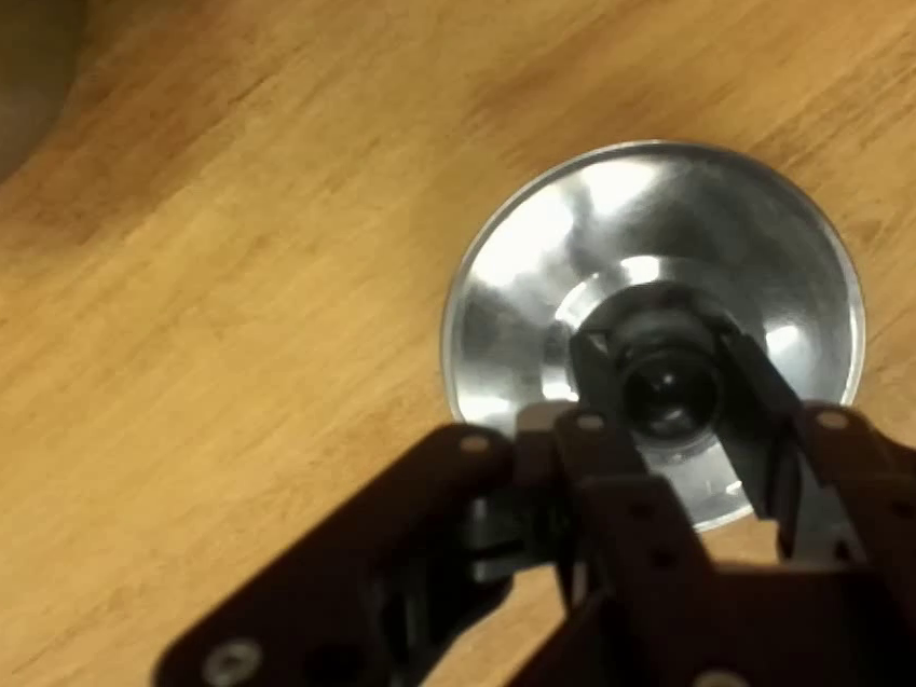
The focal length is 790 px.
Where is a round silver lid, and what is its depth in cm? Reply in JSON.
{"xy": [675, 214], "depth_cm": 17.0}
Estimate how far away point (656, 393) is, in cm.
15.8
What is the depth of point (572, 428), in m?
0.124
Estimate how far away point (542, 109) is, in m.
0.195
